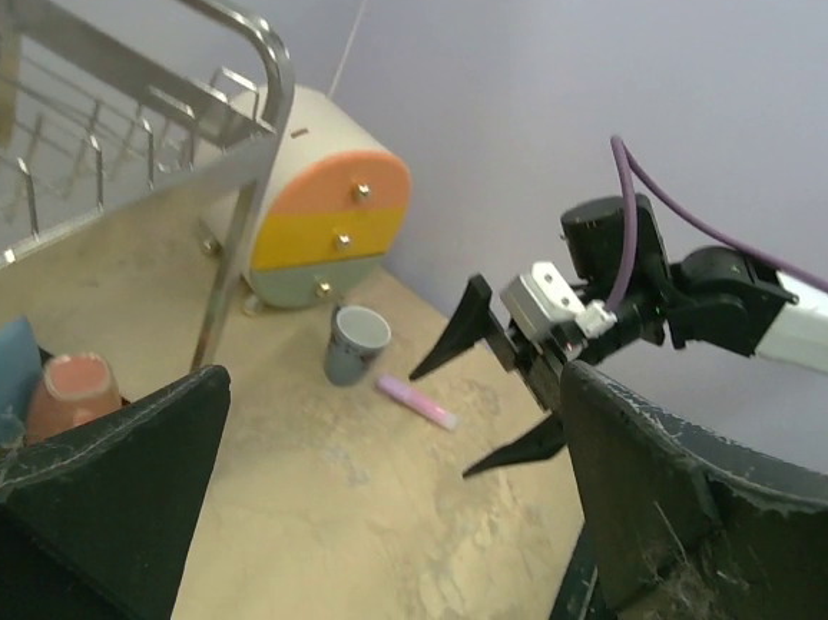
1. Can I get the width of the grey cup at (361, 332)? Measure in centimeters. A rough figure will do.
6 centimeters
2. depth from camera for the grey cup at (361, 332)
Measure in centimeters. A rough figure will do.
67 centimeters
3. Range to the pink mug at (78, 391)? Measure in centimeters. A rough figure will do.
40 centimeters
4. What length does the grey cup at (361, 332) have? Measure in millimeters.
94 millimeters
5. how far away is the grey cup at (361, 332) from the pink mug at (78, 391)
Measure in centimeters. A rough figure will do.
32 centimeters
